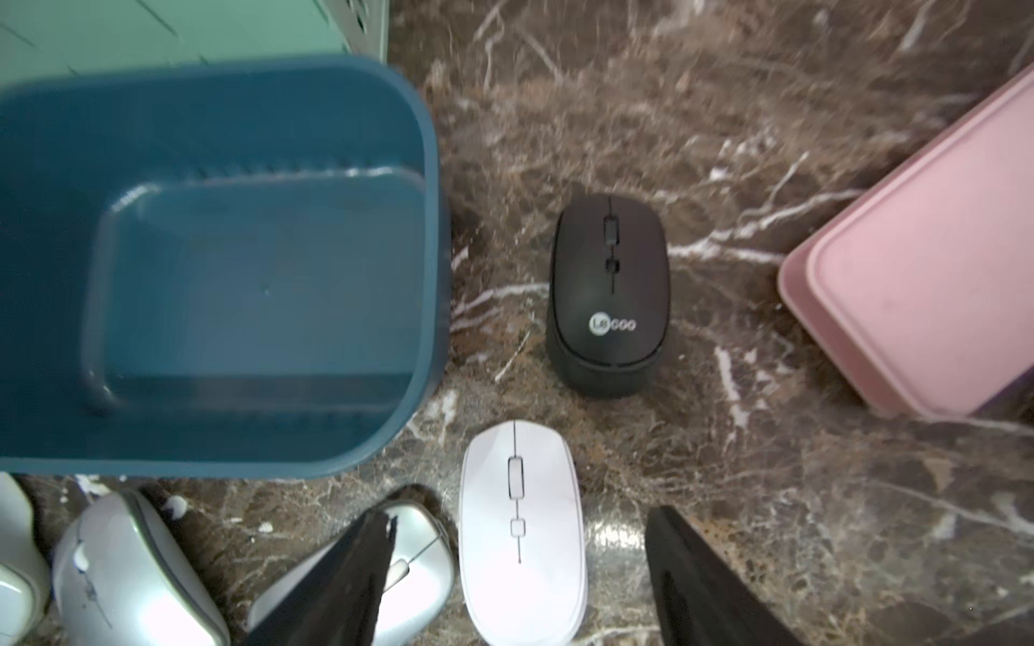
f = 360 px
Question: Determine the physical width of the black mouse at (608, 265).
Answer: 5.6 centimeters

Question: Estimate how far from the lens the white mouse at (522, 532) is.
Answer: 16.3 centimeters

Question: How long is it, the black mouse at (608, 265)?
Answer: 9.5 centimeters

